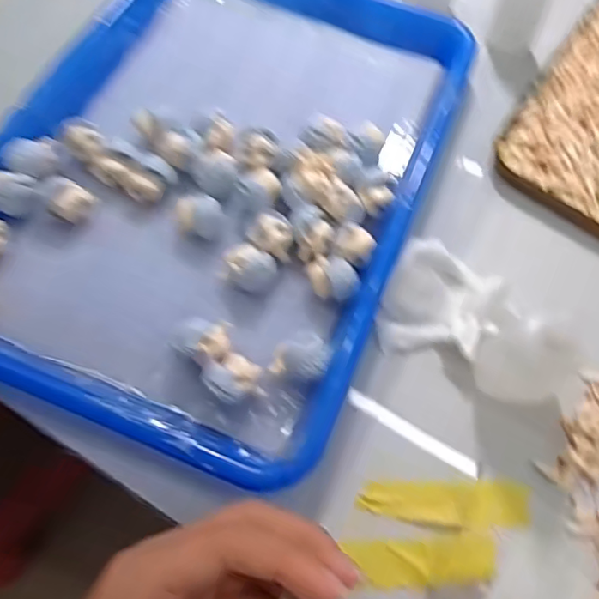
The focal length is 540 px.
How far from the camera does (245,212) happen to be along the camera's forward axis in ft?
1.033

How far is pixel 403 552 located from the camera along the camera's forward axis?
0.865 feet

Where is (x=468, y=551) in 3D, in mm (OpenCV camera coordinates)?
(81, 117, 259)

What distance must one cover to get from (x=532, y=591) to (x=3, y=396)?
272 millimetres

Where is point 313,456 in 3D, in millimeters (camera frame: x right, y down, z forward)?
(8, 71, 259)

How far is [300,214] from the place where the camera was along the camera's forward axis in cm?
29.9

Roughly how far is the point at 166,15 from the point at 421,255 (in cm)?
25.5

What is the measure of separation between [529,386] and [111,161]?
27.3cm

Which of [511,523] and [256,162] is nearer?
[511,523]

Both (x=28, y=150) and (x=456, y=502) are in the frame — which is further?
(x=28, y=150)

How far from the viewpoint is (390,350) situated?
0.298 metres

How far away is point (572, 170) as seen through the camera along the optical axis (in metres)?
0.324

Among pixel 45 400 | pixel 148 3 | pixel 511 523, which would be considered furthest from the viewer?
pixel 148 3

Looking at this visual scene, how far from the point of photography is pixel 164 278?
1.019 ft

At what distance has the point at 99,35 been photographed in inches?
14.03

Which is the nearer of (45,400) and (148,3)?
(45,400)

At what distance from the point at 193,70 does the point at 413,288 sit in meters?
0.209

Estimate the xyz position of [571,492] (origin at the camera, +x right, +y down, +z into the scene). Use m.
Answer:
(0.138, 0.096, 0.268)

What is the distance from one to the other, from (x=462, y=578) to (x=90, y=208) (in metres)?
0.276

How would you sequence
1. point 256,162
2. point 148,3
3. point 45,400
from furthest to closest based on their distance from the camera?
point 148,3 > point 256,162 > point 45,400

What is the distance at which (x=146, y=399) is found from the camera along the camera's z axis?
289 mm

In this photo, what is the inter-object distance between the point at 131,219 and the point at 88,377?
0.093 m

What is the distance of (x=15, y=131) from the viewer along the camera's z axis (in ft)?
1.081
